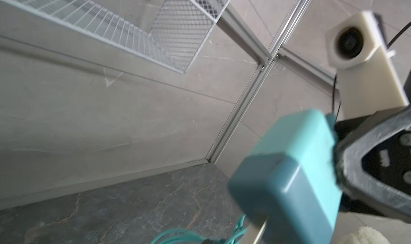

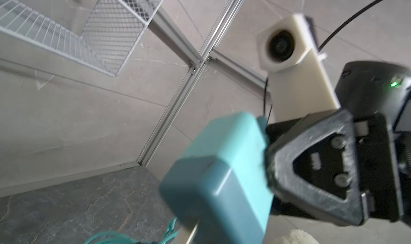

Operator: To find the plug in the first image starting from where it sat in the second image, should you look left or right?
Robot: right
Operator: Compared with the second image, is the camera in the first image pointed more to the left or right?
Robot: left
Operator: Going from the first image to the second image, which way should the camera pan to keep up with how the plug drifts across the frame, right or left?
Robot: left
